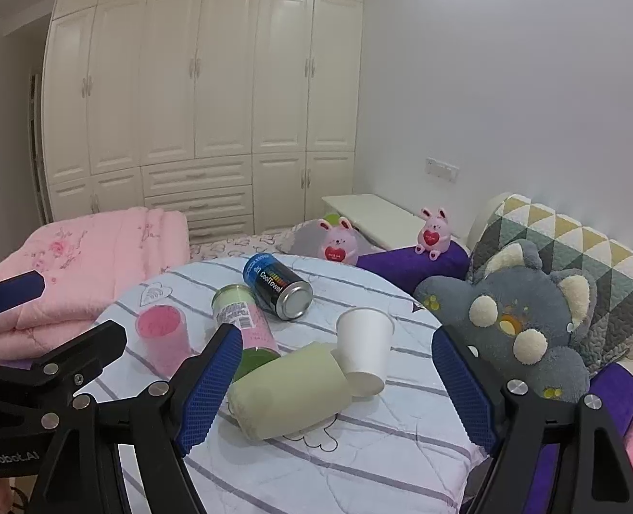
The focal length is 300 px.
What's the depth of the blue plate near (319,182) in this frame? There isn't a blue plate in this view.
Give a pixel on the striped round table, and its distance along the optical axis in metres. (341,475), 0.214 meters
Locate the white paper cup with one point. (365,350)
